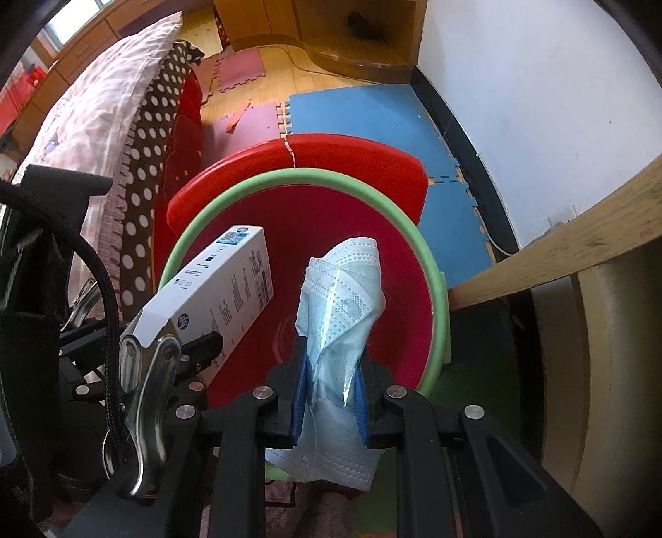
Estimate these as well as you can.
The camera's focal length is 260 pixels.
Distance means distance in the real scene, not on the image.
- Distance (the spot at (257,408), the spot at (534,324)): 71.2cm
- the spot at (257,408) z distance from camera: 6.9cm
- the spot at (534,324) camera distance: 50.3cm
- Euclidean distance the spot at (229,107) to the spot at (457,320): 121.8cm
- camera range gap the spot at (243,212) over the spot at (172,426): 17.4cm
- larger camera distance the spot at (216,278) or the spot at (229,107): the spot at (229,107)
